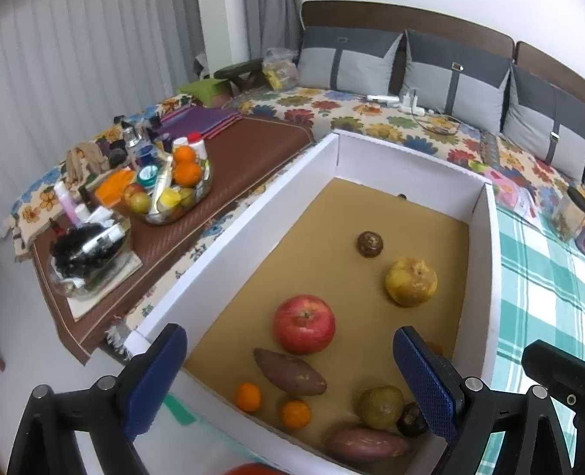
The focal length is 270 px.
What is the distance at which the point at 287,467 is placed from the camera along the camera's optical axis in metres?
0.133

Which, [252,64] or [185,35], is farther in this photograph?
[185,35]

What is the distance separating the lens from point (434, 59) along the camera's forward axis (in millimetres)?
965

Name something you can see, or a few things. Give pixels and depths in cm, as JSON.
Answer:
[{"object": "red apple", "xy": [303, 323], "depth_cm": 26.2}, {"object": "white box", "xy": [231, 230], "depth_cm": 30.2}, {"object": "dark round fruit", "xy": [411, 418], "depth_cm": 21.0}, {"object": "low brown table", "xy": [249, 157], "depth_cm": 77.3}, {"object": "sweet potato", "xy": [367, 444], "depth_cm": 18.6}, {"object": "greenish-brown fruit", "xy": [383, 407], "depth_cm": 20.7}]

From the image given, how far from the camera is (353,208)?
18.42 inches

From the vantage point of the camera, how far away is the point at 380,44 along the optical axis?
1092 millimetres

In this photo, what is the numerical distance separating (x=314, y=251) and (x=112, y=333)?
34.1 cm

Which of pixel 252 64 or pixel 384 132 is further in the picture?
pixel 252 64

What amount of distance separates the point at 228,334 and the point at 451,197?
1.441 ft

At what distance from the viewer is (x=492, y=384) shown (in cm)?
23.5

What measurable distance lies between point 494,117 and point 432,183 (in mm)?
1024

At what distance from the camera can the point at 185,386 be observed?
6.92 inches

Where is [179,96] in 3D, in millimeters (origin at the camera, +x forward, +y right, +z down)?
(1093, -549, -702)

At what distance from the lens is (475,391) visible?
0.193 ft

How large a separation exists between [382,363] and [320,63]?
1465mm

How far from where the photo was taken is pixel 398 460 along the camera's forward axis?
0.191m

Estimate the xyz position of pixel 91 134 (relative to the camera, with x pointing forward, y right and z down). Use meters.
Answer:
(1.931, -1.964, -1.052)

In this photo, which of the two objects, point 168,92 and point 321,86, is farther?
point 168,92
